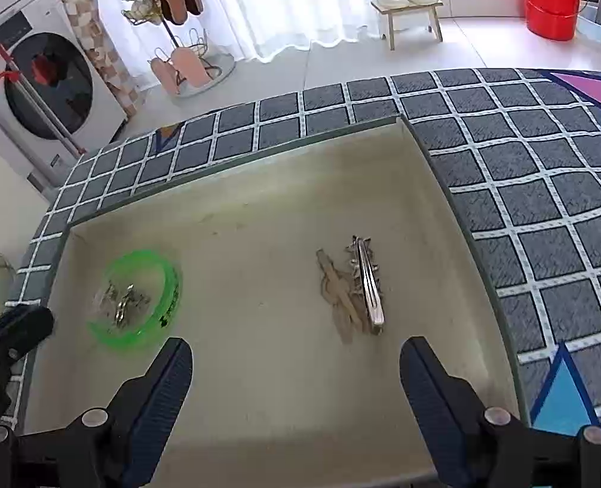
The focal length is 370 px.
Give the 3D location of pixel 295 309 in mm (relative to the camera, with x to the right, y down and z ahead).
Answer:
(-3, 37, 207)

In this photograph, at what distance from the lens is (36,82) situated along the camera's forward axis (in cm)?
109.6

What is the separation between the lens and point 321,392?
17.5cm

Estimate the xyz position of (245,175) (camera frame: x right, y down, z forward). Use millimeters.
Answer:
(-39, -49, 257)

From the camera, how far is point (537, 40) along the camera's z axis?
1228mm

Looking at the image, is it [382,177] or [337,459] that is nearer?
[337,459]

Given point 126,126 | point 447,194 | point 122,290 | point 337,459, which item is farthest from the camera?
point 126,126

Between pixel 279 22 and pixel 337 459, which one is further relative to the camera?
pixel 279 22

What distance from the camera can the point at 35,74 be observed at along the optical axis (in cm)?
108.7

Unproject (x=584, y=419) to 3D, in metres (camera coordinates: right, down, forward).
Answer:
(0.142, 0.086, 0.126)

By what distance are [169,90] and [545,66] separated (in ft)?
5.634

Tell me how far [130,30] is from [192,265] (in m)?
1.867

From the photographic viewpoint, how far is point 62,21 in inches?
46.10

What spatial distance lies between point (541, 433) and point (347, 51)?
1708 mm

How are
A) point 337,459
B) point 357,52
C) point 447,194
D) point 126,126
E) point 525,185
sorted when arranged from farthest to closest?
point 126,126 → point 357,52 → point 525,185 → point 447,194 → point 337,459

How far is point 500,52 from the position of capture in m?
1.228

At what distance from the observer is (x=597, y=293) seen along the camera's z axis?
0.158 metres

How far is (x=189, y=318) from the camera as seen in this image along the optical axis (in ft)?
0.729

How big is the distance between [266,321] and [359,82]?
9.57 inches

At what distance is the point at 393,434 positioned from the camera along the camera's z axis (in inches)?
6.04

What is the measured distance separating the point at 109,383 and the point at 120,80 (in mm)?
1823

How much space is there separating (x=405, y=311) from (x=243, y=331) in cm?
9.2

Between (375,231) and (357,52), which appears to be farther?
(357,52)
